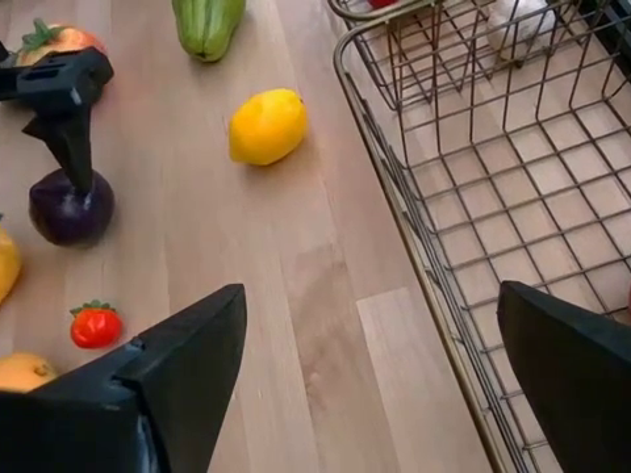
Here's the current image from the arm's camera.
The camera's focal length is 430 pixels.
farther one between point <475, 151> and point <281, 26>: point <281, 26>
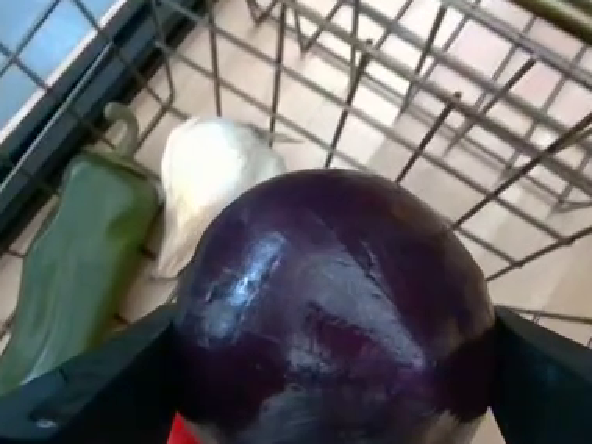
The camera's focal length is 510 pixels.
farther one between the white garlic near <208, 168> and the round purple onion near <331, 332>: the white garlic
